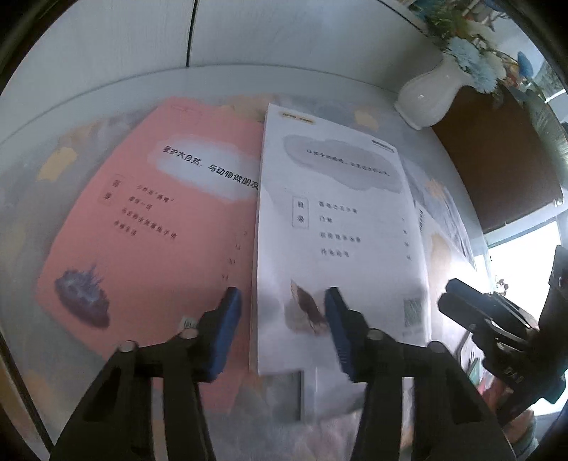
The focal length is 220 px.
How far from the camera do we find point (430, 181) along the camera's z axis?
0.846ft

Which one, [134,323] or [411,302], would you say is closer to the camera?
[134,323]

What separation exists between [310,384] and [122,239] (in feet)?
0.519

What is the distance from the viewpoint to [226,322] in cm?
9.2

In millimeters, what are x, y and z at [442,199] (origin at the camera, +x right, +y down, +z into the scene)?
(234, -55, 254)

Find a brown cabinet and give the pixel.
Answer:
(497, 160)

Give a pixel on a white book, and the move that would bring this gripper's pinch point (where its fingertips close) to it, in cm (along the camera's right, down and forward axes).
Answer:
(337,231), offset (4.2, -3.9, 3.2)

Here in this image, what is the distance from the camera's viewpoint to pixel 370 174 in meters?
0.199

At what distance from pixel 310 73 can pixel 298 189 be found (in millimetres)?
231

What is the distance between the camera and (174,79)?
17.6 centimetres

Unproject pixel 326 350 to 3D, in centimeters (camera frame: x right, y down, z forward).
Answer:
(2.9, 7.6, 13.0)

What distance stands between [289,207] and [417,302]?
0.475 ft

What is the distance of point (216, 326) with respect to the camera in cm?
8.4

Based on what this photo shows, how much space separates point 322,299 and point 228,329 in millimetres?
69

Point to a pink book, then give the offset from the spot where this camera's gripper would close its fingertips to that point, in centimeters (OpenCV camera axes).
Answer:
(149, 227), offset (-8.6, -4.1, -0.6)

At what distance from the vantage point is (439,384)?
0.046m

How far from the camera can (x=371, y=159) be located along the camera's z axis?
8.34 inches

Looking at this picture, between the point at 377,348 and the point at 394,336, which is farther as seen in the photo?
the point at 394,336

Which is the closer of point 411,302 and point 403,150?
point 411,302

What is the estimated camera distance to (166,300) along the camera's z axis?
0.376 feet
